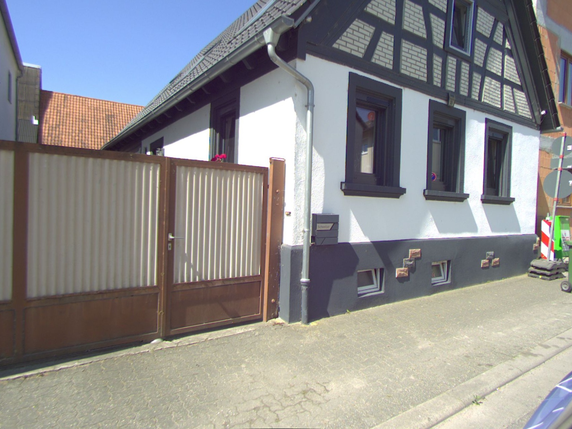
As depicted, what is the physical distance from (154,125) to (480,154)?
7.54 metres

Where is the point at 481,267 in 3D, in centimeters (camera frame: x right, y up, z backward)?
(367, -97, -671)

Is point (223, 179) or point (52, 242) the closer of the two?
point (52, 242)

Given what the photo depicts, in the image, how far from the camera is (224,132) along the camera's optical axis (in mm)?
6230

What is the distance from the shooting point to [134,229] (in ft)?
11.4

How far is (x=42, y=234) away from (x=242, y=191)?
1.99m

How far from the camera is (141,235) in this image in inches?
138

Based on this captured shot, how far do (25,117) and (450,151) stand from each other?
27.7m

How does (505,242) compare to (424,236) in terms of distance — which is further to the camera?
(505,242)

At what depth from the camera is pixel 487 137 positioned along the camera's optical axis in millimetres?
7198

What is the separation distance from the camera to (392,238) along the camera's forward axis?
17.5 feet

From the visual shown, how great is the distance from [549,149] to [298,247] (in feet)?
28.6

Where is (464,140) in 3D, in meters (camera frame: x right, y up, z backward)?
(3.19, 1.28, -6.35)

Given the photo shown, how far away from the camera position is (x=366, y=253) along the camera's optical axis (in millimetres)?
4959

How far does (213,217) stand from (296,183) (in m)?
1.09

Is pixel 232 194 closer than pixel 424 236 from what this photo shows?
Yes

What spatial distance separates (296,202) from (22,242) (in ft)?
8.97

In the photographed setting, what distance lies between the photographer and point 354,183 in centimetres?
477

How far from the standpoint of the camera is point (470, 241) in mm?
6505

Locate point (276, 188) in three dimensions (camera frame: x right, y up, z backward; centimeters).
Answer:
(-12, 30, -432)

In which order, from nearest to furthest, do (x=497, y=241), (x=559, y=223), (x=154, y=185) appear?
(x=154, y=185), (x=497, y=241), (x=559, y=223)

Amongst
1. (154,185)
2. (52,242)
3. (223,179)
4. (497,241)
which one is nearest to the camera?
(52,242)

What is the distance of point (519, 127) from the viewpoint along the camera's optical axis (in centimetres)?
754
